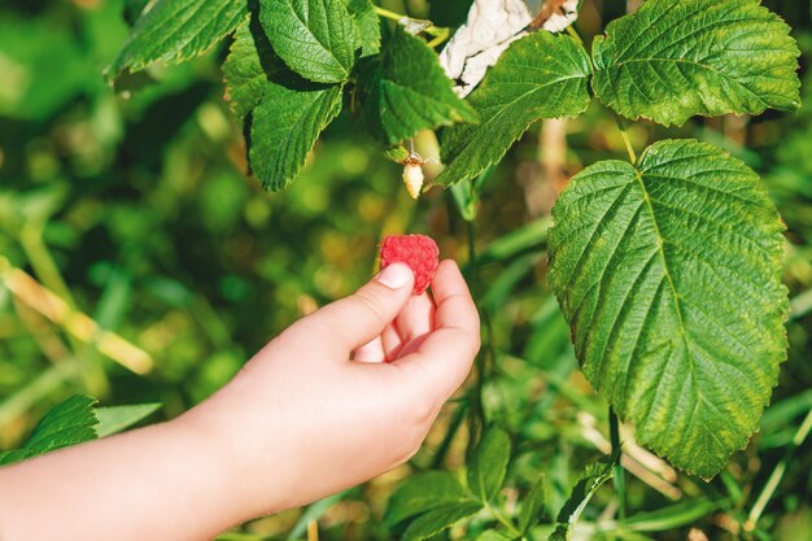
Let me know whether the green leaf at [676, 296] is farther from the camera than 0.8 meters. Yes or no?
no
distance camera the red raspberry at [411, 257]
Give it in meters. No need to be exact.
about 0.40 meters
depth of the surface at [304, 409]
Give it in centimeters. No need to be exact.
about 37 centimeters
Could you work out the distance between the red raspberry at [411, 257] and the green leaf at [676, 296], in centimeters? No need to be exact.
about 8 centimeters
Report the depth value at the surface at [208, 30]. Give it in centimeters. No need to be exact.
about 41 centimeters
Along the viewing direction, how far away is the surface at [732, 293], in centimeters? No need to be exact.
about 36 centimeters
